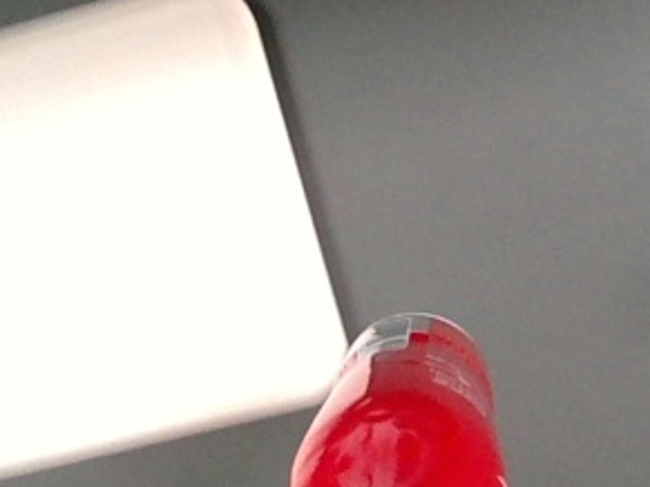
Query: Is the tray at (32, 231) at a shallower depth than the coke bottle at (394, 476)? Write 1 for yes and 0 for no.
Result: 0
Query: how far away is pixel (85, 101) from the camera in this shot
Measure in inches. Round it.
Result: approximately 21 in
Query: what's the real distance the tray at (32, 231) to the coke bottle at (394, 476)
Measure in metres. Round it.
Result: approximately 0.44 m
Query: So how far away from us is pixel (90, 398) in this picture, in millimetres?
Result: approximately 564 mm
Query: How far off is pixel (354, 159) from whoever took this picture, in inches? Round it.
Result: approximately 20 in
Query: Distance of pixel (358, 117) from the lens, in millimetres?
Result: approximately 517 mm
